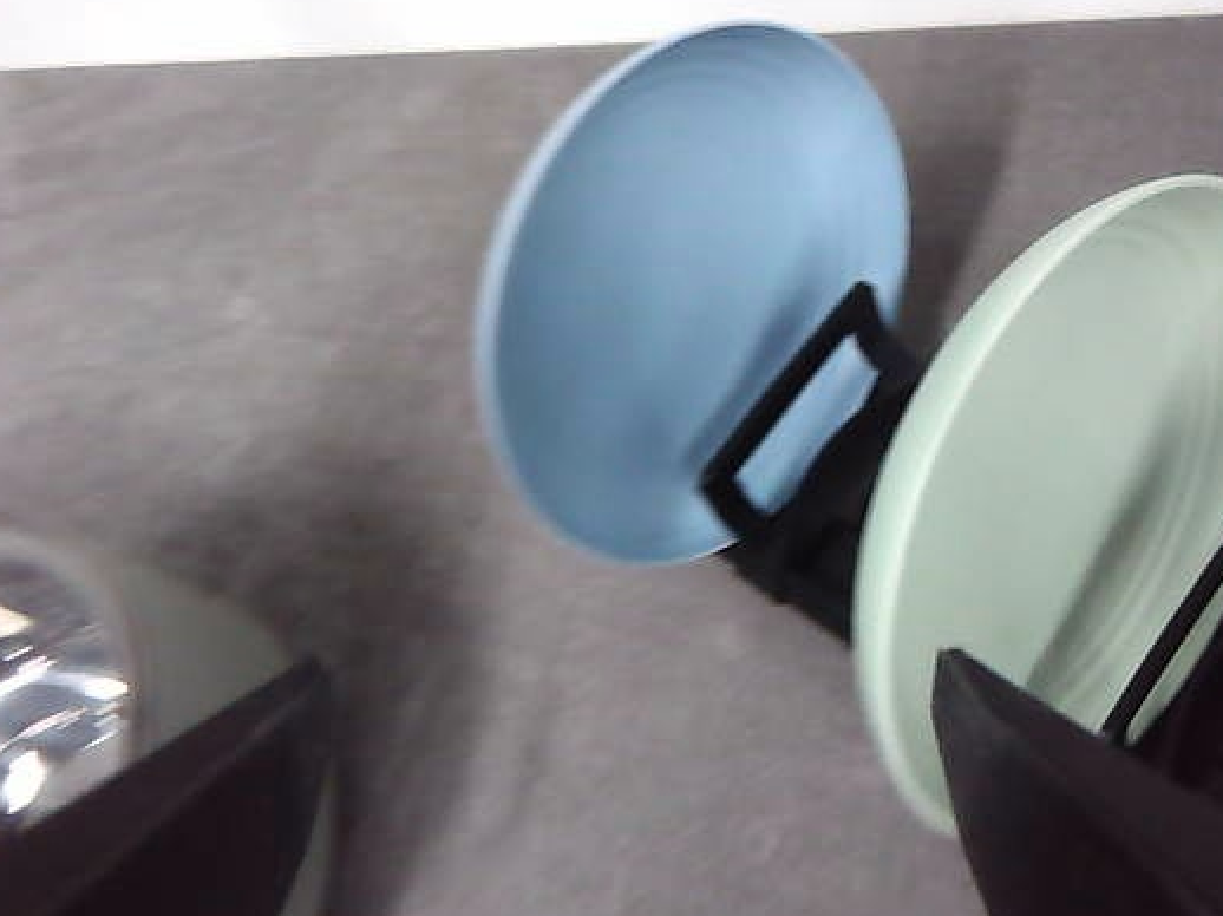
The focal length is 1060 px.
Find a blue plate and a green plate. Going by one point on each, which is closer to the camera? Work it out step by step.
Blue plate: pixel (700, 206), depth ~ 40.3 cm
Green plate: pixel (1099, 419), depth ~ 33.9 cm
Depths: 33.9 < 40.3
Closer to the camera: green plate
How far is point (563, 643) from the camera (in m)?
0.471
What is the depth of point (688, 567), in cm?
47.0
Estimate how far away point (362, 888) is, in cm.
44.5
